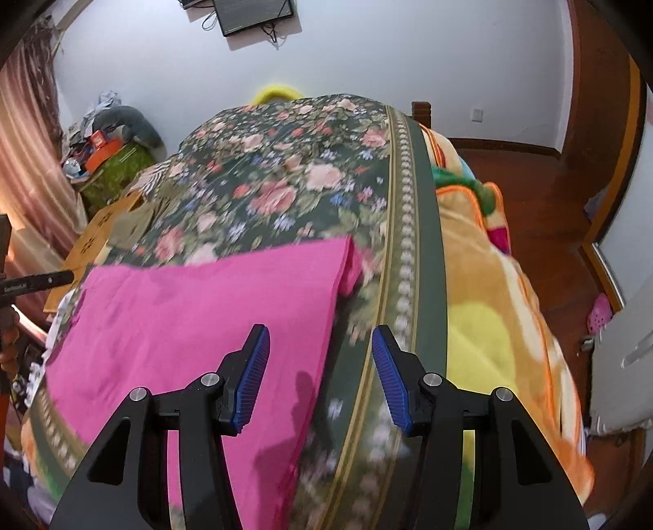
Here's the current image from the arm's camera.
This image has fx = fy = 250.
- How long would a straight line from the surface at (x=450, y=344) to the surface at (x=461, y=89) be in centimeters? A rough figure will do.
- around 167 centimetres
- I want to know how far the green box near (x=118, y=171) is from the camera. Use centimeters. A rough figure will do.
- around 113 centimetres
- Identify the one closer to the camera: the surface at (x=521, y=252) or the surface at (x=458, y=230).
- the surface at (x=458, y=230)
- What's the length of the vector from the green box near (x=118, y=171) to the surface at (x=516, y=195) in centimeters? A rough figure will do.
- around 241 centimetres
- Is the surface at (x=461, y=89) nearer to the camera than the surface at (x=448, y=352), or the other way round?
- the surface at (x=448, y=352)
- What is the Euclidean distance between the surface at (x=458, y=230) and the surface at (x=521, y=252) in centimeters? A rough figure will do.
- around 96 centimetres
